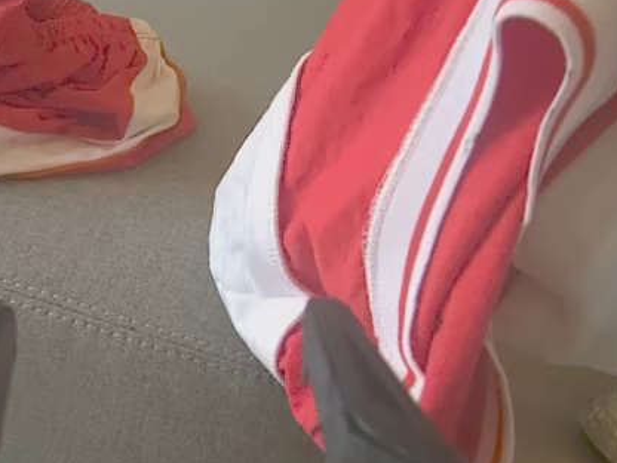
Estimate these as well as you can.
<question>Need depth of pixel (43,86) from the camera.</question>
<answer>38.9 cm.</answer>
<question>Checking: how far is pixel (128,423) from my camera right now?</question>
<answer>34.2 cm.</answer>
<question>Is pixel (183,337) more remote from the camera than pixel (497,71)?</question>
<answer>Yes.</answer>
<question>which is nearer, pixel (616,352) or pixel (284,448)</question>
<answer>Pixel (616,352).</answer>
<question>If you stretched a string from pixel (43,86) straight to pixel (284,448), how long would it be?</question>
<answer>23.4 cm.</answer>
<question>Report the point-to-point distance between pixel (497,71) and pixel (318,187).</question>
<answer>9.5 cm.</answer>
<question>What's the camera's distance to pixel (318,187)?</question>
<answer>25.9 cm.</answer>
